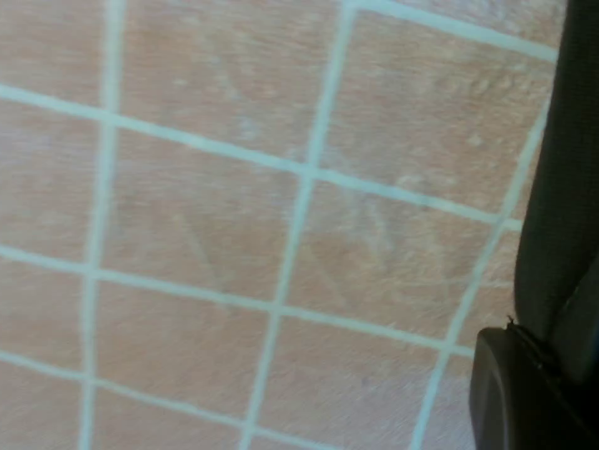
point (513, 25) or point (231, 364) nearer to camera

Point (513, 25)

How far is point (231, 364) located from point (48, 128)?

7.8 cm

Can you tell how far point (159, 309) is from the camera?

15.4 cm

